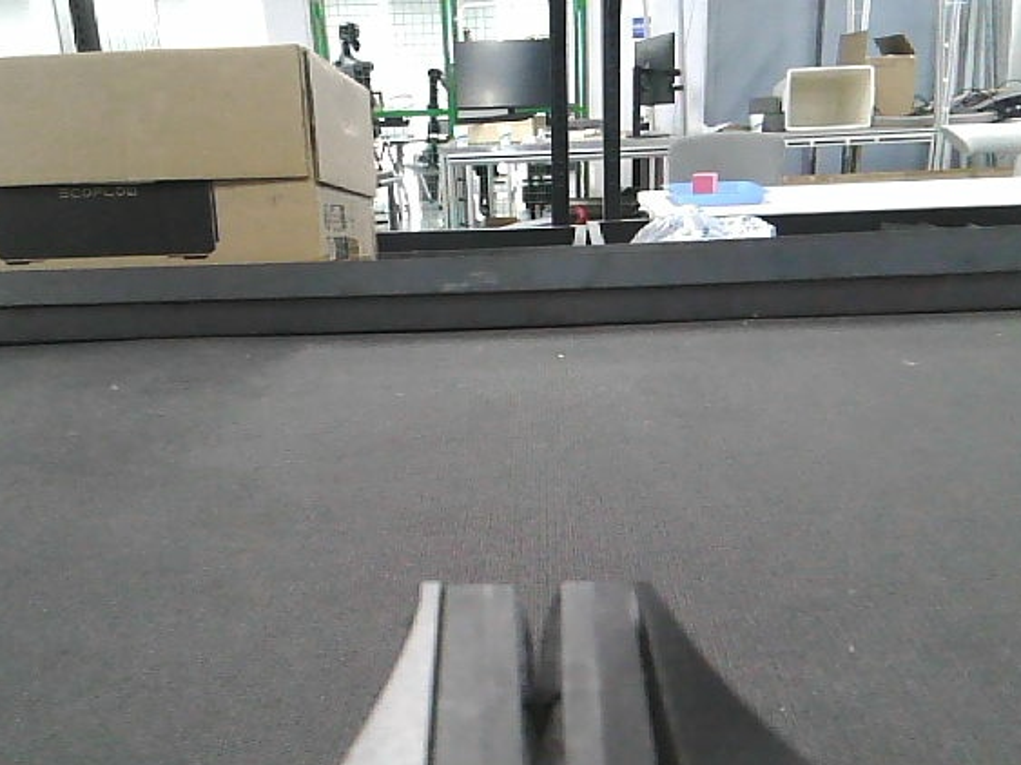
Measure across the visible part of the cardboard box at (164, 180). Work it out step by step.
Physical size ~ 20.9 cm
Endpoints: (161, 51), (167, 261)
Size in the image = sqrt((167 - 161)**2 + (261 - 51)**2) = 210 px
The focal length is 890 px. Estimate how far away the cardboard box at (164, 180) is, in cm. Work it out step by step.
Distance from the camera = focal length * physical size / size in the image = 890 * 20.9 / 210 = 88.6 cm
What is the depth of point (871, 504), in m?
0.516
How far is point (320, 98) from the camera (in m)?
0.932
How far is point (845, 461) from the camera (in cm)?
57.4
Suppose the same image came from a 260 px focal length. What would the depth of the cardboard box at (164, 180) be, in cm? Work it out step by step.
Distance from the camera = focal length * physical size / size in the image = 260 * 20.9 / 210 = 25.9 cm
